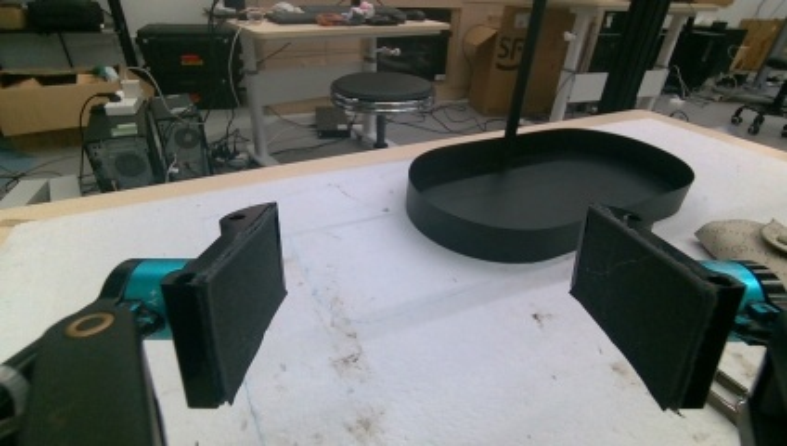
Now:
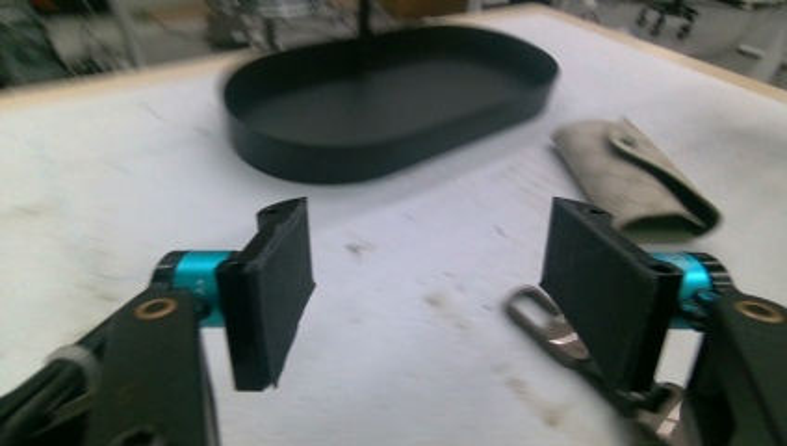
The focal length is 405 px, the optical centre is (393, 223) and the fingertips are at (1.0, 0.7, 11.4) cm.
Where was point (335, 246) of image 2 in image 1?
[521, 313]
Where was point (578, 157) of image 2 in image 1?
[730, 253]
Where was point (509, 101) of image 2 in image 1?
[649, 200]
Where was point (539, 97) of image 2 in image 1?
[678, 197]
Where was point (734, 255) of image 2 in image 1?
out of view
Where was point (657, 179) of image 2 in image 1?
out of view
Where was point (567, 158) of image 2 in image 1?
[716, 254]
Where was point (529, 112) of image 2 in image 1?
[669, 211]
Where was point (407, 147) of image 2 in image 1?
[569, 234]
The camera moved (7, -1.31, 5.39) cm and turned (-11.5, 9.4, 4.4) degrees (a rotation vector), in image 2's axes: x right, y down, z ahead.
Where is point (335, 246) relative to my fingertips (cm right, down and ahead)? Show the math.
Same point in image 1: (521, 313)
Lens distortion: small
Without the rotation = (521, 313) rotated by (11.5, -9.4, -4.4) degrees = (452, 221)
Disparity in x = 452 − 335 = 117 px
Pixels from centre = 452 − 393 = 59 px
Depth = (focal length × move right − pixels from centre × move ahead) ÷ disparity = (405 × 7 − 59 × 5.39) ÷ 117 = (2835 − 318.01) ÷ 117 = 2516.99 ÷ 117 = 21.5 cm
Right of the camera = (x − centre x) × depth ÷ focal length = (335 − 393) × 21.5 ÷ 405 = -3.1 cm
Down from the camera = (y − centre y) × depth ÷ focal length = (246 − 223) × 21.5 ÷ 405 = 1.2 cm
From the fingertips = (right, down, depth) − fingertips = (-3.1, 1.2, 21.5) − (1.0, 0.7, 11.4) = (-4.1, 0.5, 10.1) cm
Would closing now pinch that exact spot? no
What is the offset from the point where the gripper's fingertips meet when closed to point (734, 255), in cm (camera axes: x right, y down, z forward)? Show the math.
Same point in image 1: out of view, so can't triangulate
Depth ≈ 23.8 cm
Right of the camera ≈ 20.3 cm
Down from the camera ≈ 1.9 cm
From the fingertips = (right, down, depth) − fingertips = (20.3, 1.9, 23.8) − (1.0, 0.7, 11.4) = (19.3, 1.2, 12.4) cm
Would closing now pinch that exact spot? no
